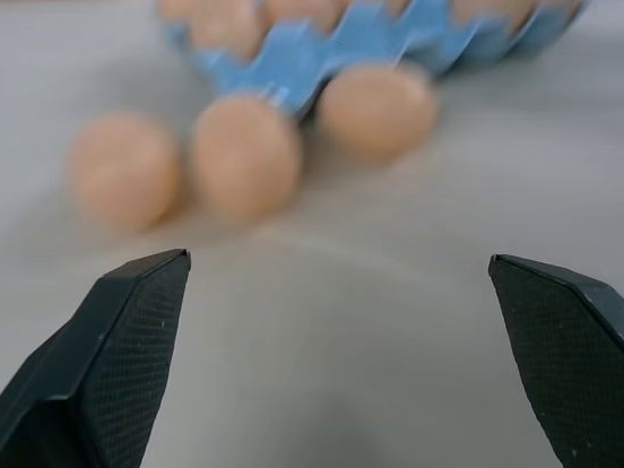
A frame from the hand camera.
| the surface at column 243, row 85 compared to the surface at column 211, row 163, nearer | the surface at column 211, row 163 |
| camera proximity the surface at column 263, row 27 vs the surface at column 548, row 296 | the surface at column 548, row 296 |
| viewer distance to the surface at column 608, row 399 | 6.4 centimeters |
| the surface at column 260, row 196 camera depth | 16.6 centimeters |
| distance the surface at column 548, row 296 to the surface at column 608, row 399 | 2.0 centimeters |
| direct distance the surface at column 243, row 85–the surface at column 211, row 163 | 7.9 centimeters |
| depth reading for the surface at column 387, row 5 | 24.2 centimeters |
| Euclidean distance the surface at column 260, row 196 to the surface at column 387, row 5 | 14.7 centimeters |
